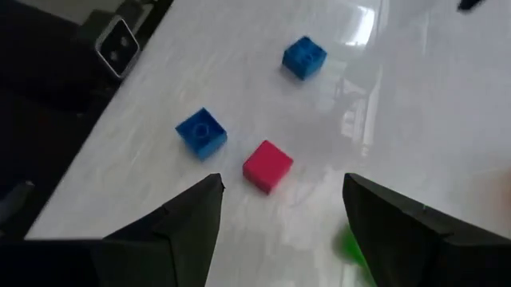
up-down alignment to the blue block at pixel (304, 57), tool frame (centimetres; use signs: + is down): -5
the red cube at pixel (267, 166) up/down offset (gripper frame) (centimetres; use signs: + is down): 3
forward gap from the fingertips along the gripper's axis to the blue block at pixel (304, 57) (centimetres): 18
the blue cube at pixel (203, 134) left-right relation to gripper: left
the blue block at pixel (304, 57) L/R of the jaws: right
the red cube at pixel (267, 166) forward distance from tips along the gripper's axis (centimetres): 9
